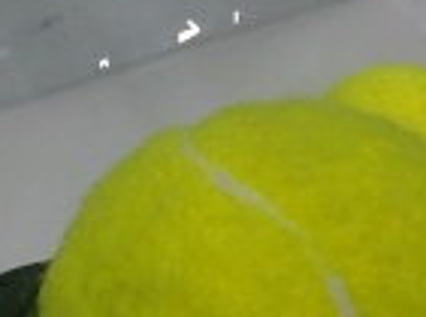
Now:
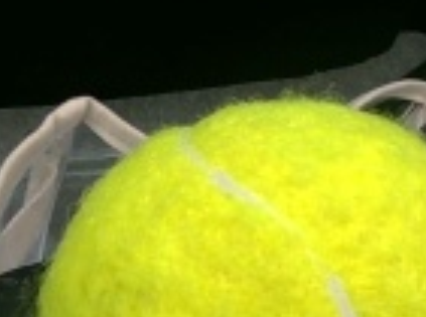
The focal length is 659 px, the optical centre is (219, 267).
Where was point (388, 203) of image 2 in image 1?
moved
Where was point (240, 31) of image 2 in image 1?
out of view
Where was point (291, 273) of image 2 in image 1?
moved
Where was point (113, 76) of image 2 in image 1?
out of view
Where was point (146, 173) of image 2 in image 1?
moved
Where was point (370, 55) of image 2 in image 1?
out of view
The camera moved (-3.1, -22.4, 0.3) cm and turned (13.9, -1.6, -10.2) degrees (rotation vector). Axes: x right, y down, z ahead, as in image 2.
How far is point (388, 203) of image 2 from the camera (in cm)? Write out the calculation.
In image 1: it moved, so can't triangulate
Depth by eye ≈ 7.3 cm
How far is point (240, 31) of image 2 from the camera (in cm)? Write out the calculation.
In image 1: out of view, so can't triangulate
Depth by eye ≈ 130.5 cm
